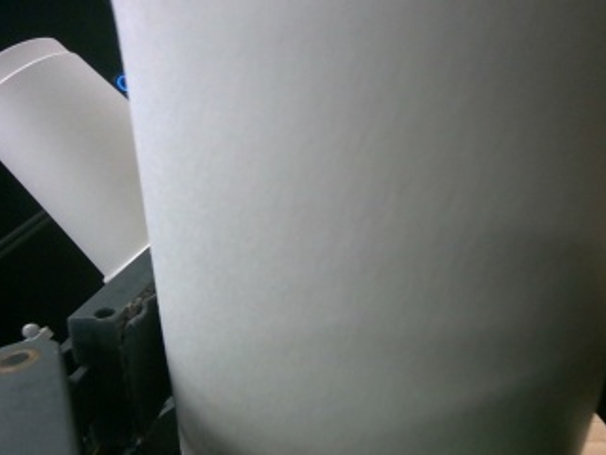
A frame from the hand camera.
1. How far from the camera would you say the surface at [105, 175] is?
Its depth is about 216 mm.
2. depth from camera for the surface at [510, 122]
41 mm from the camera.
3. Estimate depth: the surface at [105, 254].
227 mm from the camera.
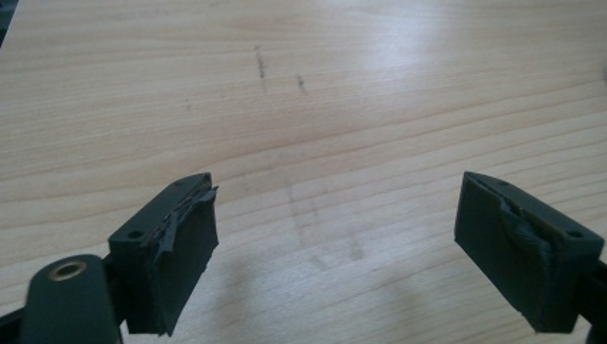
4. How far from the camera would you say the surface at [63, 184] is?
Its depth is about 140 mm.
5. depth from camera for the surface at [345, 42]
204 mm from the camera.
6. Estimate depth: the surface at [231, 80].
180 mm from the camera.
